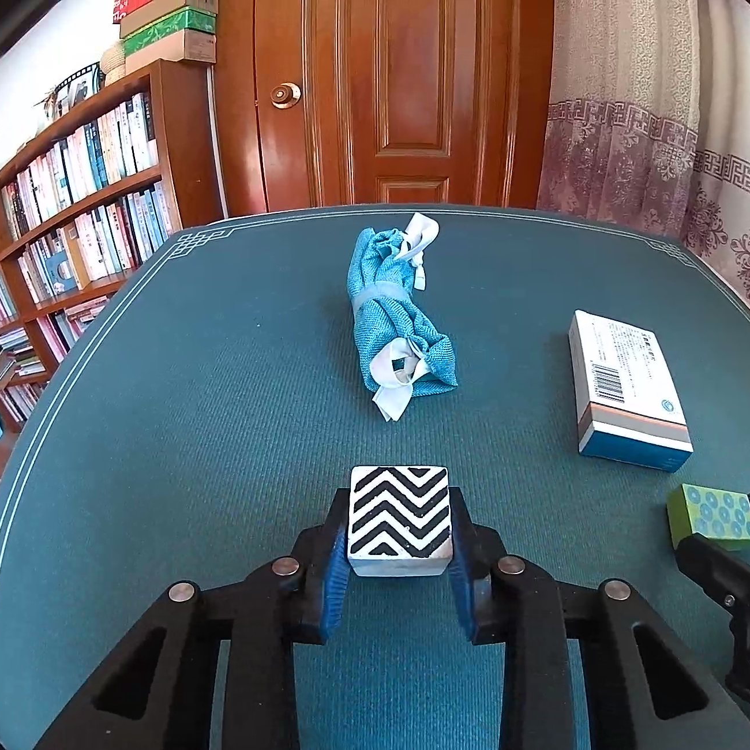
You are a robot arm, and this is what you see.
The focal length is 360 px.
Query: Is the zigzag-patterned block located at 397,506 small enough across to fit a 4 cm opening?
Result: Yes
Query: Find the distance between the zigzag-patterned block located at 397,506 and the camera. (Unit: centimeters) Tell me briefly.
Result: The zigzag-patterned block located at 397,506 appears at a camera distance of 10.1 cm.
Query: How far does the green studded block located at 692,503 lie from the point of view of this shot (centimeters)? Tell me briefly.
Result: The depth of the green studded block located at 692,503 is 11.8 cm.
